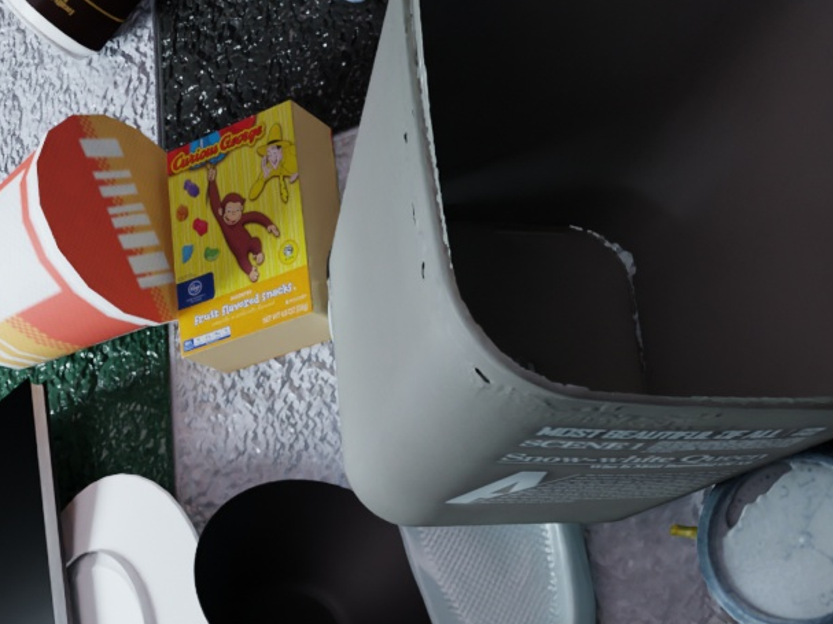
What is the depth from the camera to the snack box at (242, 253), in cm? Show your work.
Opposite edges: (248, 117), (266, 360)
Actual span across the line of sight ≈ 13.8 cm
Span in pixels = √((266 − 248)² + (360 − 117)²) = 244 px
Focal length ≈ 1260 px
Depth = focal length × actual span ÷ span in pixels = 1260 × 13.8 ÷ 244 = 71.3 cm
